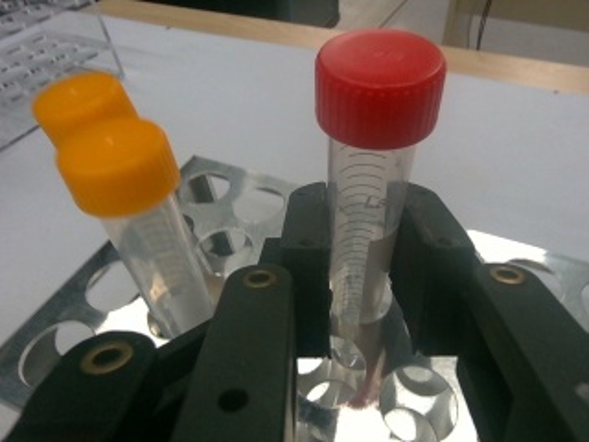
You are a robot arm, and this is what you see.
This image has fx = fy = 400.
Teleop here, how wide is the red cap so I can set the jaws? (in m) Answer in JSON.
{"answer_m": 0.020}
I'd like to know the distance between the red cap seen at (378,65) and the orange-capped tube seen at (83,100). (in m) Answer in JSON.
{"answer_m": 0.072}
